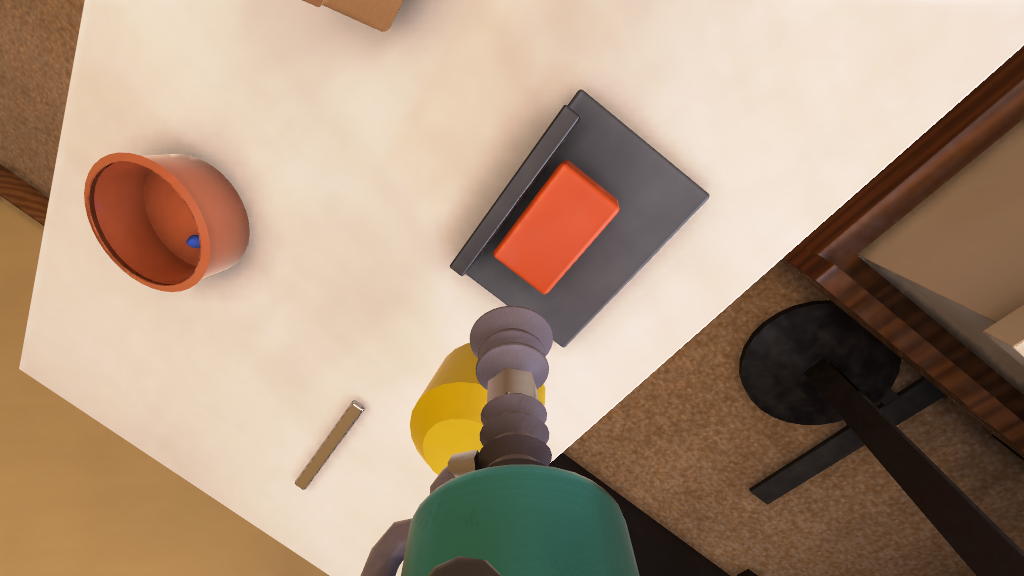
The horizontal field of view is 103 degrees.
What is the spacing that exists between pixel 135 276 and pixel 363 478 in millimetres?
333

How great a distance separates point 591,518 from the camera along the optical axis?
63 mm

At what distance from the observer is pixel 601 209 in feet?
0.976

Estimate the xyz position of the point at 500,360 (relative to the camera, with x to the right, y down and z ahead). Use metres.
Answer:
(-0.003, 0.019, 0.108)

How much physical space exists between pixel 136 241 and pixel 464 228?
13.48 inches

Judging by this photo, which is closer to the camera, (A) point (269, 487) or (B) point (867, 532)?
(A) point (269, 487)

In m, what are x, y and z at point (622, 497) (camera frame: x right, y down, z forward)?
(0.360, 0.683, 1.346)

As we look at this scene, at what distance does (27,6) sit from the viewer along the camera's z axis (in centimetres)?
112.1

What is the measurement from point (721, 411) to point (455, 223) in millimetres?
1106

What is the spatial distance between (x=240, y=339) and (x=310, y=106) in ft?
0.929

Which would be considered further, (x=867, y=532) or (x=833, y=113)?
(x=867, y=532)

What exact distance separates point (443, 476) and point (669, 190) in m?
0.293

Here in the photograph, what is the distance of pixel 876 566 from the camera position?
1.268 m

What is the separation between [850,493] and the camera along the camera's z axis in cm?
119.5

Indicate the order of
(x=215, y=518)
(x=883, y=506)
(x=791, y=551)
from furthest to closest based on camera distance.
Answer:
1. (x=791, y=551)
2. (x=883, y=506)
3. (x=215, y=518)

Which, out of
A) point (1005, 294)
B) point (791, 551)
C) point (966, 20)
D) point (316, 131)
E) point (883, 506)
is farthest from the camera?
point (791, 551)

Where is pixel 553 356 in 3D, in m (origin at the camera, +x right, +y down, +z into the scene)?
(0.041, 0.068, 0.412)

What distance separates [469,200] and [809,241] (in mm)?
778

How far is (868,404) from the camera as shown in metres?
0.856

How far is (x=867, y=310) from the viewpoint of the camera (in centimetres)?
74.1

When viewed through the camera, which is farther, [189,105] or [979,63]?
[189,105]

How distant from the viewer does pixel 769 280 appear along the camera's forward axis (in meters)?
1.024

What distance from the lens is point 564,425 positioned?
1.442 feet
